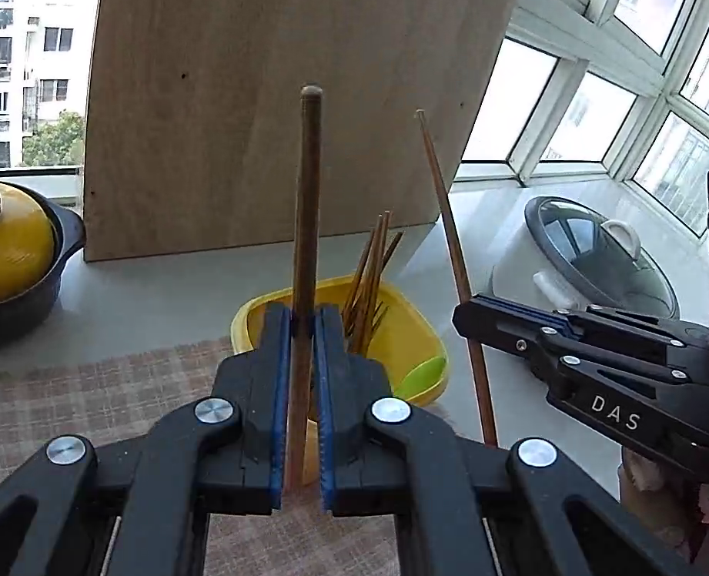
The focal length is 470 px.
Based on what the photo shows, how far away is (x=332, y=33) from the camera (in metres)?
0.450

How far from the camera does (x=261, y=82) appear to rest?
1.439ft

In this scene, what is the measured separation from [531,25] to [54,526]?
864 millimetres

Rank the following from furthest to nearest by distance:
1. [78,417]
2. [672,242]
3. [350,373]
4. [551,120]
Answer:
[672,242]
[551,120]
[78,417]
[350,373]

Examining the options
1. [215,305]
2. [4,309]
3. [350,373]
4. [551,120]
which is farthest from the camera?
[551,120]

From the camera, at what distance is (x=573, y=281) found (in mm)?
505

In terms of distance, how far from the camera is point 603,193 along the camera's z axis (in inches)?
52.94

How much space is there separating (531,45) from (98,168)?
2.661ft

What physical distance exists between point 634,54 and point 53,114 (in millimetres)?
1320

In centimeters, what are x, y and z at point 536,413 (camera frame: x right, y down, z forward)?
(22.4, 16.1, 54.3)

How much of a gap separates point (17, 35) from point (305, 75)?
1.066ft

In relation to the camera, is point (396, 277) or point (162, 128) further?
point (396, 277)

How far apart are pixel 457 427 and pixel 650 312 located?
303 millimetres

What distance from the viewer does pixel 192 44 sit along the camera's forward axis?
0.369m

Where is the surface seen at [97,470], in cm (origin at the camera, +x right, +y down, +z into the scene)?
(-4.2, 3.3, 6.8)

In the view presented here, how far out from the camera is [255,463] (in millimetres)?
76

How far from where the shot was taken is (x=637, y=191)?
1.517 meters

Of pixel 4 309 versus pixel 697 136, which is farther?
pixel 697 136

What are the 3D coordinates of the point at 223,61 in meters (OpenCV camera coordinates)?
(-0.122, -0.212, 0.400)

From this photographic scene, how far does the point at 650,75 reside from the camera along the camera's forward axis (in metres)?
1.164

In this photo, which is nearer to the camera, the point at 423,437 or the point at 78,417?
the point at 423,437

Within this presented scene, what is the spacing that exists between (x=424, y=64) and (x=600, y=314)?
447mm

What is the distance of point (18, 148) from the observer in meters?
0.442
